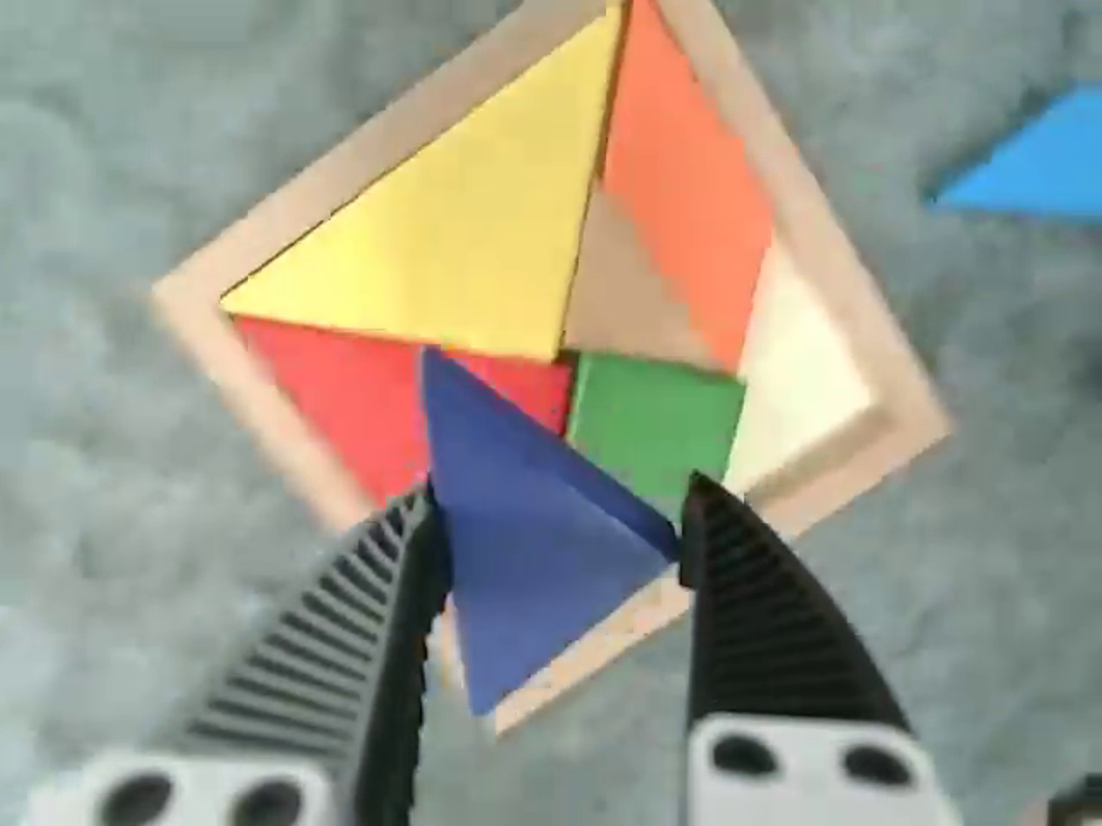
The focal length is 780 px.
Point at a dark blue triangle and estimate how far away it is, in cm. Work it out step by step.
Pixel: (526, 551)
Opposite edges: (448, 534), (639, 500)
Apparent size = √((639 − 448)² + (534 − 500)²) = 194 px
True size ≈ 2.9 cm
Distance = focal length × true size ÷ apparent size = 780 × 2.9 ÷ 194 = 11.7 cm
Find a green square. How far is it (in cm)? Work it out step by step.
Pixel: (655, 420)
Opposite edges: (569, 418), (728, 455)
Apparent size = √((728 − 569)² + (455 − 418)²) = 163 px
True size ≈ 3.4 cm
Distance = focal length × true size ÷ apparent size = 780 × 3.4 ÷ 163 = 16.3 cm
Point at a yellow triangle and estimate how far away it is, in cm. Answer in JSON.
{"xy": [448, 240], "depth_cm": 15.3}
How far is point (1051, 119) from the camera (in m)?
0.15
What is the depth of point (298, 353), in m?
0.16
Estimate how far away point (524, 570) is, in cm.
11.9
